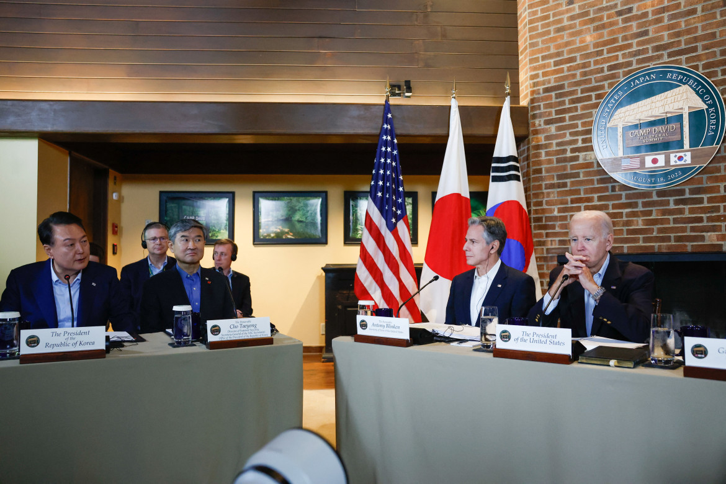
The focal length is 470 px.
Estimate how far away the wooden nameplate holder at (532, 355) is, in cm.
152.7
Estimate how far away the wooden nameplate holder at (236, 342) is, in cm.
186.2
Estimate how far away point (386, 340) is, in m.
1.901
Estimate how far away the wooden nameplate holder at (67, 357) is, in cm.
160.2
